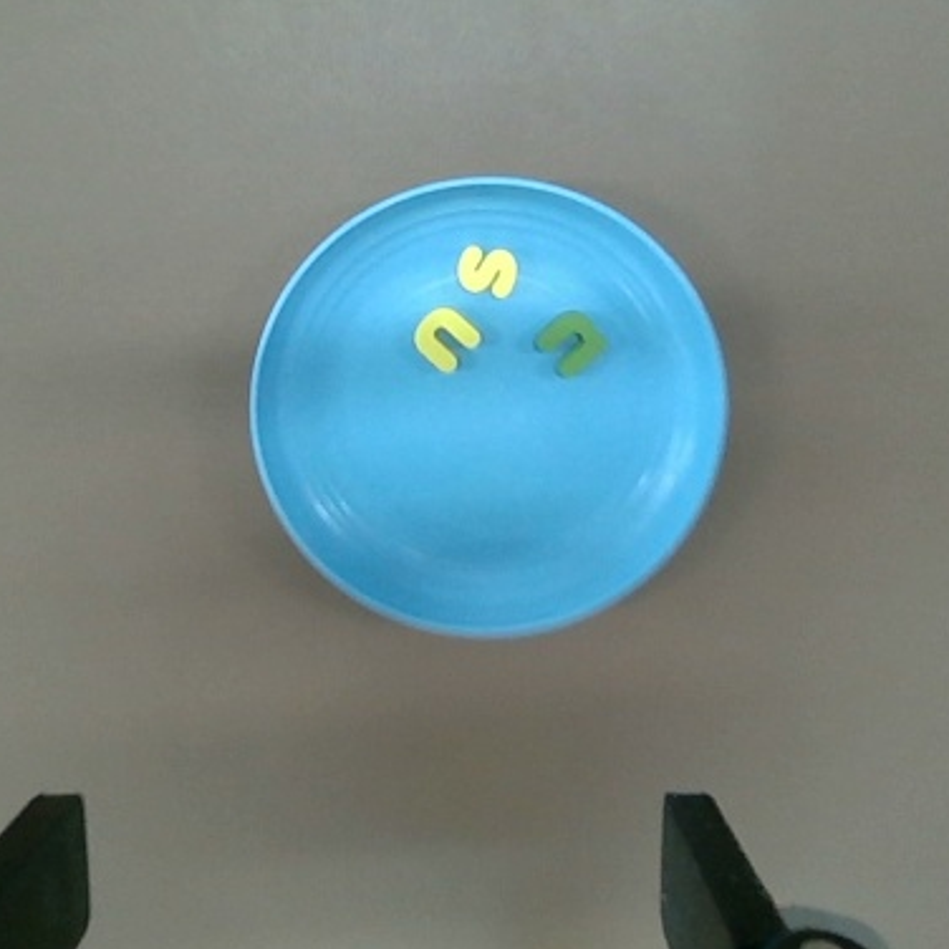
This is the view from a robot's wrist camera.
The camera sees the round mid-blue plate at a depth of 16.5 inches.
